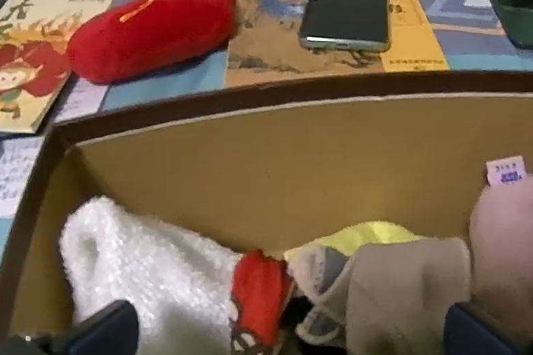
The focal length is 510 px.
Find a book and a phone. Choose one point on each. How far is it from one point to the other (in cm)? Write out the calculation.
Book: at (11, 65), depth: about 40.8 cm
Phone: at (346, 7), depth: about 43.1 cm
Gap in the image plane: about 31.1 cm
Depth gap = 43.1 - 40.8 = 2.3 cm
Total distance = sqrt(gap in the image plane^2 + depth gap^2) = sqrt(31.1^2 + 2.3^2) = 31.2 cm
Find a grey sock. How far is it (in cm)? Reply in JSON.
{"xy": [393, 283], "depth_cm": 14.9}
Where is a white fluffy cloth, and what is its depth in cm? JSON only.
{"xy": [141, 263], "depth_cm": 16.9}
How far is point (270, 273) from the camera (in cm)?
18.0
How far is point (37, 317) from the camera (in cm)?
16.7
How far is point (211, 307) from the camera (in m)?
0.175
